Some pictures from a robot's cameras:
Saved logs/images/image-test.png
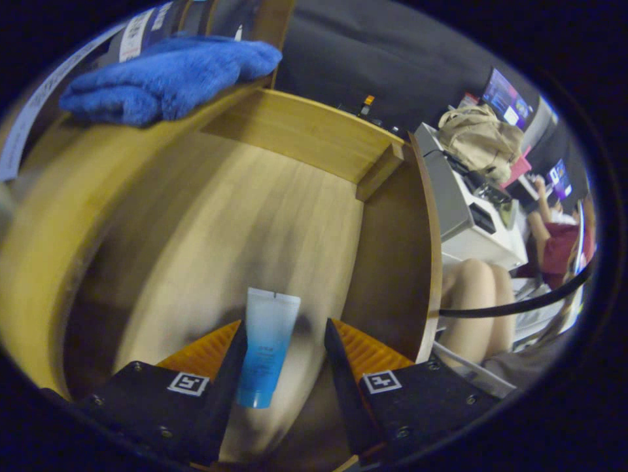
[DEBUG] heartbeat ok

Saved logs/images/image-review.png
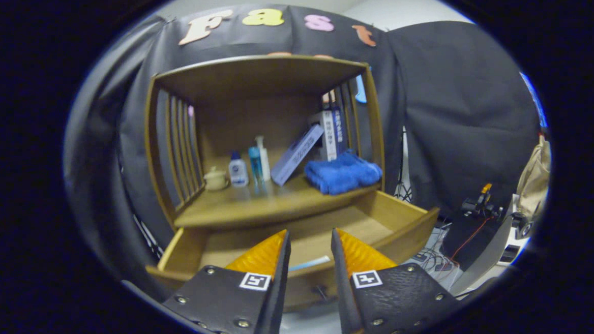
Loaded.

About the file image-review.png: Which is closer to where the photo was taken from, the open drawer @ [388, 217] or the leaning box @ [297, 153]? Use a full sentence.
Between the open drawer @ [388, 217] and the leaning box @ [297, 153], the lens is nearest to the open drawer.
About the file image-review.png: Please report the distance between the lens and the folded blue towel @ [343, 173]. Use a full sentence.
Seen from the camera, the folded blue towel @ [343, 173] lies at a depth of 39.5 centimetres.
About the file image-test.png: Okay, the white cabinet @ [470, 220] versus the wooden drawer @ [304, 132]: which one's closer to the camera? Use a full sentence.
Comparing the white cabinet @ [470, 220] with the wooden drawer @ [304, 132], the nearer to the camera is the wooden drawer.
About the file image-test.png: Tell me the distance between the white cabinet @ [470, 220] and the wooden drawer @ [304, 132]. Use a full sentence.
In the real scene, the white cabinet @ [470, 220] and the wooden drawer @ [304, 132] are separated by 36.6 centimetres, point to point.
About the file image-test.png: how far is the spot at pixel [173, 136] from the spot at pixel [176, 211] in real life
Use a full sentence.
The real-world distance between the spot at pixel [176, 211] and the spot at pixel [173, 136] is approximately 12.6 centimetres.
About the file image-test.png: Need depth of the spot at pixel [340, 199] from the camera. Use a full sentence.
The range from the camera to the spot at pixel [340, 199] is 28.5 centimetres.
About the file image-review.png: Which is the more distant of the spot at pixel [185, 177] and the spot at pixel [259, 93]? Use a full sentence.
In terms of distance to the camera, between the spot at pixel [185, 177] and the spot at pixel [259, 93] the larger belongs to the spot at pixel [259, 93].
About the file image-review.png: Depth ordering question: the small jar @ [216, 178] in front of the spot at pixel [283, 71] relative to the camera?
no
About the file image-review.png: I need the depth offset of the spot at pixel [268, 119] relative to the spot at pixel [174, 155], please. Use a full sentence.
From the viewpoint, the spot at pixel [268, 119] is farther than the spot at pixel [174, 155] by approximately 28.6 centimetres.
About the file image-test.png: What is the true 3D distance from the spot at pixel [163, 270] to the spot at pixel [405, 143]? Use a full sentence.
The actual distance between the spot at pixel [163, 270] and the spot at pixel [405, 143] is close to 31.9 centimetres.
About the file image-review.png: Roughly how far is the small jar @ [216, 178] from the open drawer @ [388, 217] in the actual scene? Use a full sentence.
distance from the small jar @ [216, 178] to the open drawer @ [388, 217] is roughly 55.8 centimetres
